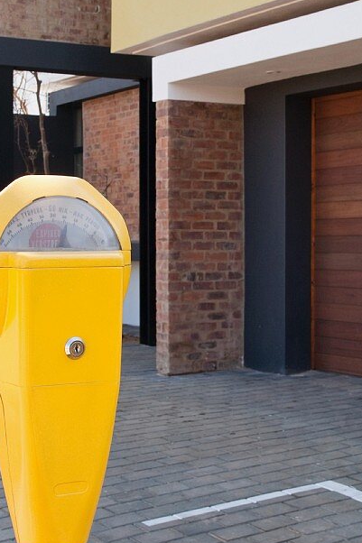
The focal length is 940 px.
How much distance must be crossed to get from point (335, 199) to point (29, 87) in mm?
10237

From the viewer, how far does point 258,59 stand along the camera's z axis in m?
7.56

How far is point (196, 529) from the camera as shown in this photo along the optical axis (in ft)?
15.0

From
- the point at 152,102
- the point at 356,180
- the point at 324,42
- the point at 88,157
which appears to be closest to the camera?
the point at 324,42

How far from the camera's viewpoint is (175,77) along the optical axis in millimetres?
8613

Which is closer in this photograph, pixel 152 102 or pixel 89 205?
pixel 89 205

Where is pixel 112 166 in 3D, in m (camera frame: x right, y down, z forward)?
(-1.01, -1.55, 13.84)

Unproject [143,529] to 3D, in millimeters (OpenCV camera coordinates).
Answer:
(-181, 1229, 4622)

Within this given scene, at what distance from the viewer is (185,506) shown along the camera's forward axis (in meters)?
4.94

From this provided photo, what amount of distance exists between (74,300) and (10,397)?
307 mm

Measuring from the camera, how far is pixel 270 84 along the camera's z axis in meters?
8.86

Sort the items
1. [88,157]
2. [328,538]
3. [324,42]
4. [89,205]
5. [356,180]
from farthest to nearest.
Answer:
[88,157]
[356,180]
[324,42]
[328,538]
[89,205]

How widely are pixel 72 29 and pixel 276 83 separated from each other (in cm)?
260

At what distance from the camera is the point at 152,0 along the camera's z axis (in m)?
8.68

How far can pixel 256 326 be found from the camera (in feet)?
30.1

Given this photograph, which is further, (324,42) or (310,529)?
(324,42)

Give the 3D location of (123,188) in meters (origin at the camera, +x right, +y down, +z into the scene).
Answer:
(-0.83, -1.19, 13.48)

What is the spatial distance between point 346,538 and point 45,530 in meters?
2.33

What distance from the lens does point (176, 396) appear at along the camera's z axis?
7.95m

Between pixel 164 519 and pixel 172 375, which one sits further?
pixel 172 375

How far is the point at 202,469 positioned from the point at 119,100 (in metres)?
8.79

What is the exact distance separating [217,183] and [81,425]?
6753mm

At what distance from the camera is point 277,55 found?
734cm
